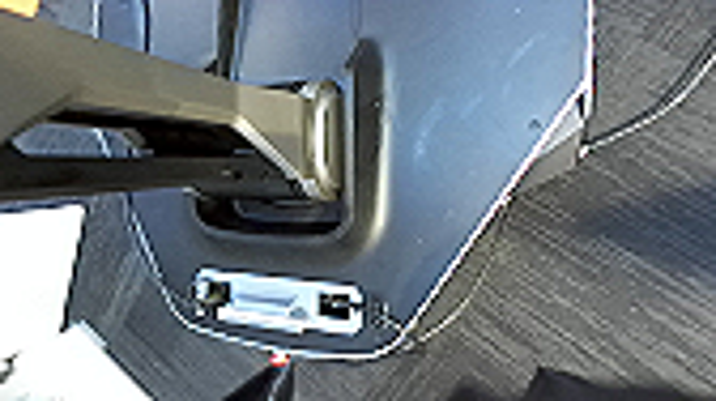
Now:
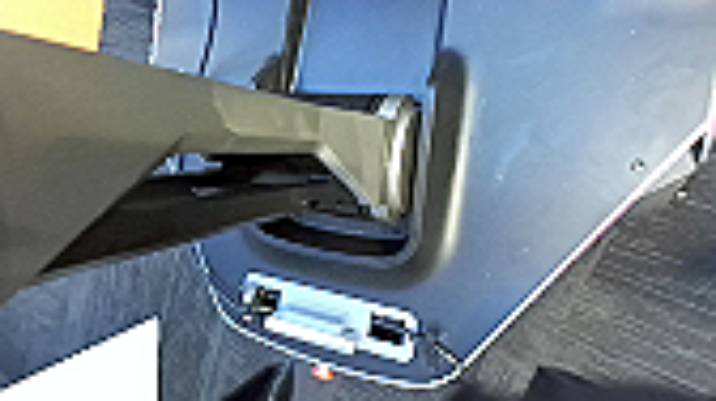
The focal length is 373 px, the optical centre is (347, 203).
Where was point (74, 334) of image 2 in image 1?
out of view
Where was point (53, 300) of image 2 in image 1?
out of view
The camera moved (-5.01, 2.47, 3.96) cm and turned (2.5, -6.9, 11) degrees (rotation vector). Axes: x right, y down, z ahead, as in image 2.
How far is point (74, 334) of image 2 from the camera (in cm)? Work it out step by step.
Match in image 1: out of view, so can't triangulate
Depth by eye ≈ 124.4 cm
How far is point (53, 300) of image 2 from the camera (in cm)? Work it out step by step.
Match in image 1: out of view, so can't triangulate
Depth by eye ≈ 126.9 cm
